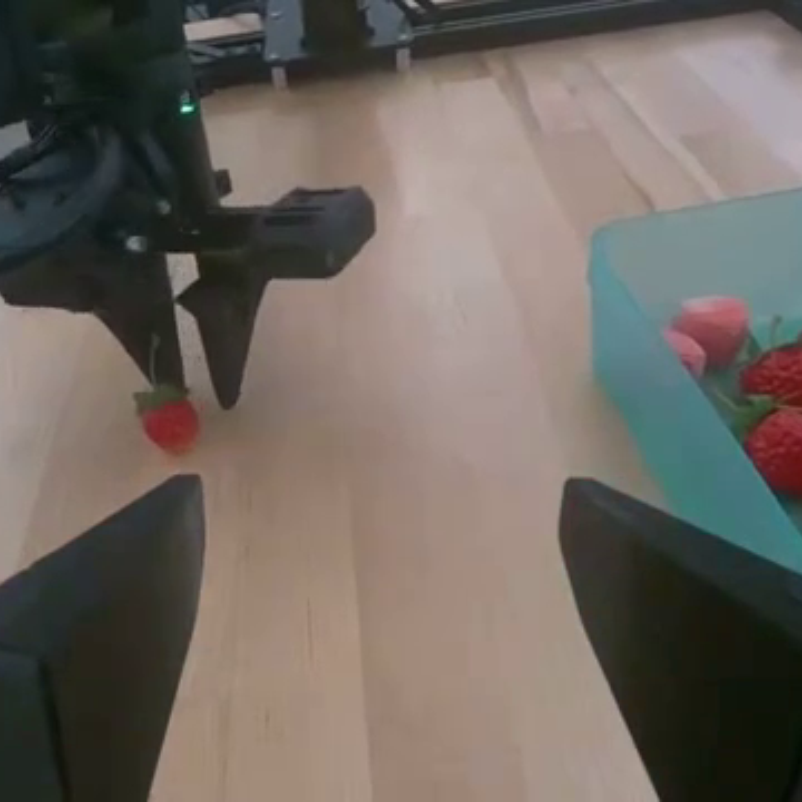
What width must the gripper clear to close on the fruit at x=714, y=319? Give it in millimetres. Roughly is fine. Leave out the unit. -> 28
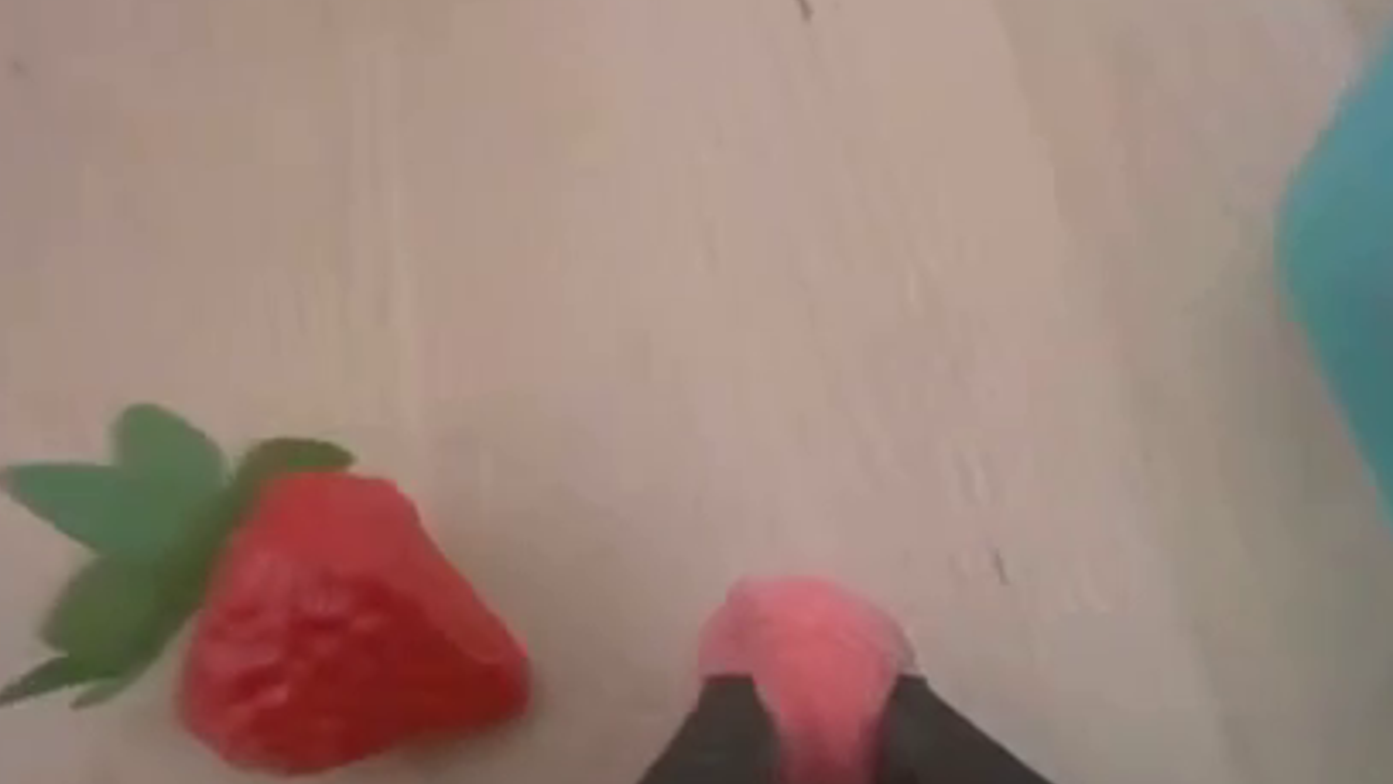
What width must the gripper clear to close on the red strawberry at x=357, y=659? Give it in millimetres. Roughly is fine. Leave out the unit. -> 27
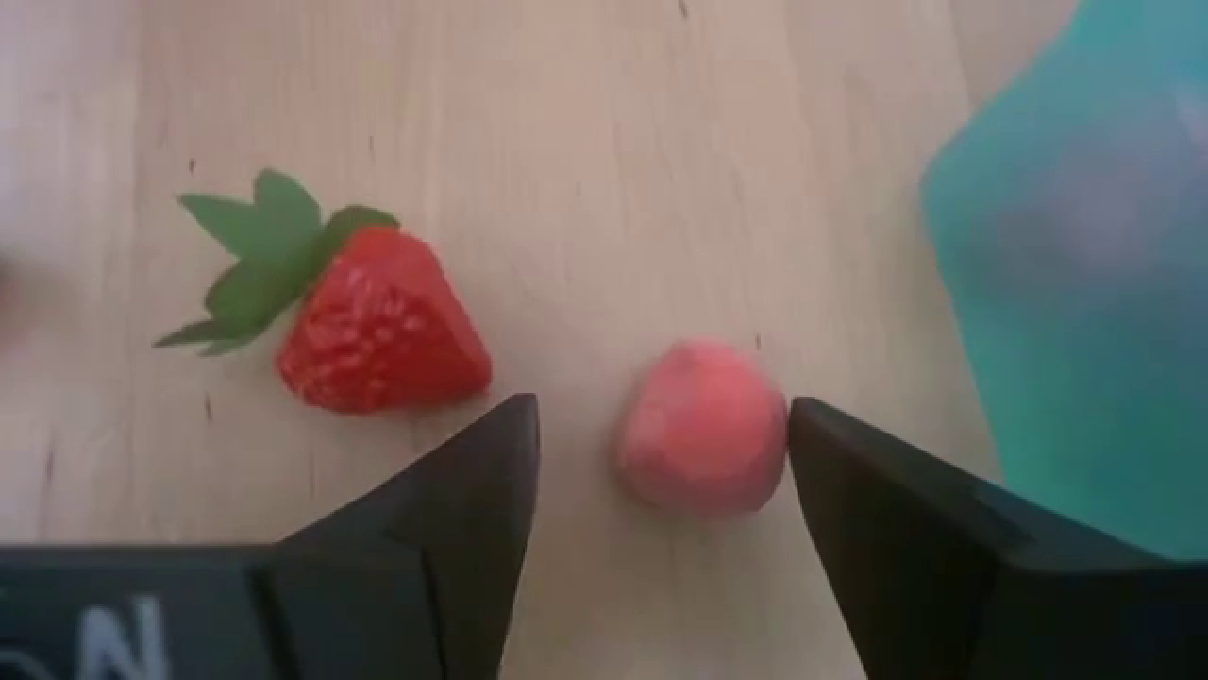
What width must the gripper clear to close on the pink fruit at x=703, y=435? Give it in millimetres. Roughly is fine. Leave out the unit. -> 29
